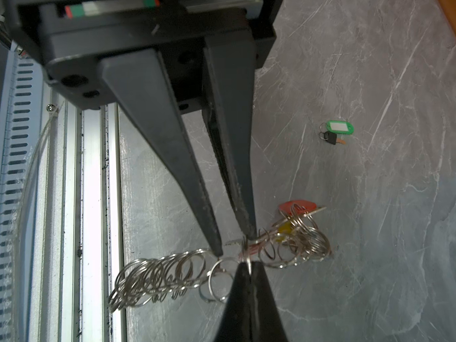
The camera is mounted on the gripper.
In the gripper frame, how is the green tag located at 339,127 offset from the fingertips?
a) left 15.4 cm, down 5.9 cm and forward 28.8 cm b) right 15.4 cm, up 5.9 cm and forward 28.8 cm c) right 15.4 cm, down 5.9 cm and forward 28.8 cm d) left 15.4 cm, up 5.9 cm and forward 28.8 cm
c
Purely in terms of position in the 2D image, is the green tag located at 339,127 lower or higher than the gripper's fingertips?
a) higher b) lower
a
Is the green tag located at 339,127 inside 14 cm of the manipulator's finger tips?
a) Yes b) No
b
